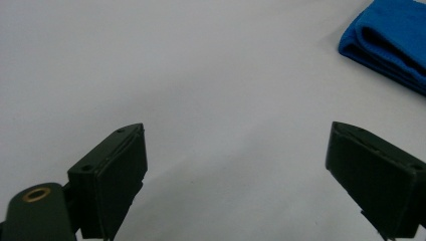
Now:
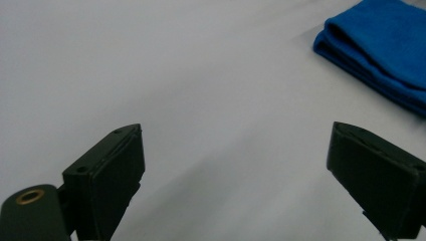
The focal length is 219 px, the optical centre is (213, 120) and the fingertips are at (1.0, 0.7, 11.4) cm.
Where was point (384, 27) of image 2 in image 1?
[402, 27]
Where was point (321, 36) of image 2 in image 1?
[350, 38]
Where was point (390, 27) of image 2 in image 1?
[407, 27]
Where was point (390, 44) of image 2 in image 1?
[415, 44]
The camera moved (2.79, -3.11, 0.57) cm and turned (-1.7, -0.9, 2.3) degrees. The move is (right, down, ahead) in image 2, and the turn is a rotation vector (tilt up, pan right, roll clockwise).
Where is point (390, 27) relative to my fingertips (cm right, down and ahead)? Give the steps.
Same point in image 1: (407, 27)
Lens distortion: small
Corrected for the turn = (407, 27) rotated by (1.7, 0.9, -2.3) degrees = (412, 10)
Shift in x = 412 − 390 = 22 px
Pixels from centre = 412 − 213 = 199 px
Depth = (focal length × move right − pixels from centre × move ahead) ÷ shift = (219 × 2.79 − 199 × 0.57) ÷ 22 = (611.01 − 113.43) ÷ 22 = 497.58 ÷ 22 = 22.6 cm
Right of the camera ≈ 18.5 cm
Down from the camera ≈ -9.7 cm
Offset = (right, down, depth) − fingertips = (18.5, -9.7, 22.6) − (1.0, 0.7, 11.4) = (17.5, -10.4, 11.2) cm
Between the fingers? no
